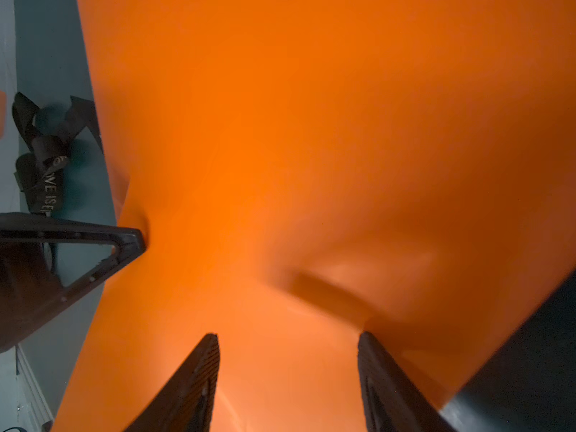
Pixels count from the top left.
Could you estimate how far the point at [326, 238] is from the camera? Give it in cm.
approx. 10.2cm
Check: the point at [121, 117] nearer than 40cm to camera?
yes
Depth of the point at [162, 226] from the viewer? Give it in cm.
approx. 15.6cm
From the camera's viewpoint, is the point at [376, 371] closer in than the point at [12, 14]?
yes
